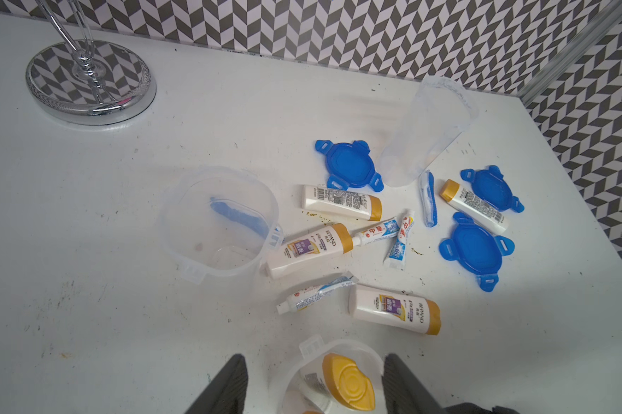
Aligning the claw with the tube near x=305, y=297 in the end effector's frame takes 0.2 cm right and 11.5 cm down.
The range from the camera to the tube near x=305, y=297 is 29.0 cm.
